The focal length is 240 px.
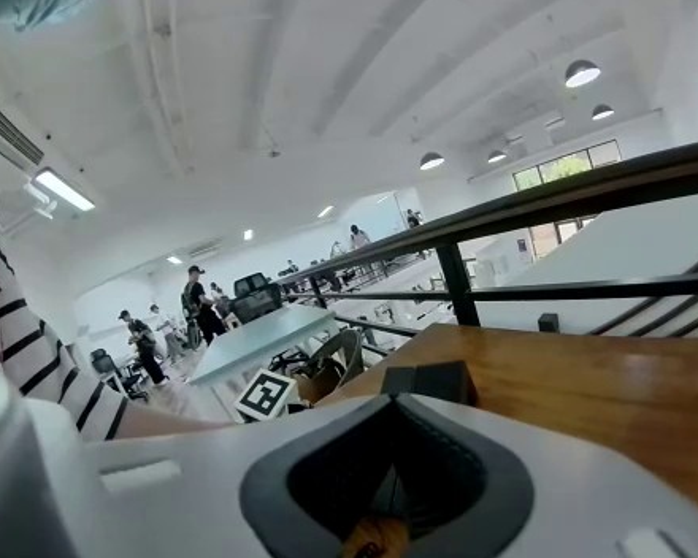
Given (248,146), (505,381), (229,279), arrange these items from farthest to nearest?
1. (229,279)
2. (248,146)
3. (505,381)

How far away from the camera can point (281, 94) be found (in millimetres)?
3340

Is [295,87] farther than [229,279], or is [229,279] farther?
[229,279]

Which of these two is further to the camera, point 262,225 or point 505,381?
point 262,225

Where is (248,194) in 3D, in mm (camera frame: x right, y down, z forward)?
(-2087, -1706, 4728)

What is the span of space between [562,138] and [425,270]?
15.806ft

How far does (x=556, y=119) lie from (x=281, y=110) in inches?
230.40

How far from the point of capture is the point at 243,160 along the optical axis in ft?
14.963

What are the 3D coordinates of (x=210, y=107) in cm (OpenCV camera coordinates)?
(-219.8, -254.9, 303.4)

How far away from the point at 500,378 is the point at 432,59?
4838mm

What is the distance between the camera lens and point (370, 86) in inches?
141.98

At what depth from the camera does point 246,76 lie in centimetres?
274.6

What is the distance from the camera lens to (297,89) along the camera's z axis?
333.7 cm

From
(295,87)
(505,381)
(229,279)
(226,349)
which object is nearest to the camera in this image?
(505,381)

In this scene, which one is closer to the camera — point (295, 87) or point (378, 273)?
point (295, 87)

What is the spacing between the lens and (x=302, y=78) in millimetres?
3122

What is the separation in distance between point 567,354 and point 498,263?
23.966 feet

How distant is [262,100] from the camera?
3.338 meters

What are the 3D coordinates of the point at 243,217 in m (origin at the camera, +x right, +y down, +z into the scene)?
(-2.180, -1.232, 4.801)

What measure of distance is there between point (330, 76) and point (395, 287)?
13.743 feet

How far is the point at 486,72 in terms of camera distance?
3189mm

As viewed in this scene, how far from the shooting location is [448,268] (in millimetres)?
666

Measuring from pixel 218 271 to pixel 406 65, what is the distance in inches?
216.06
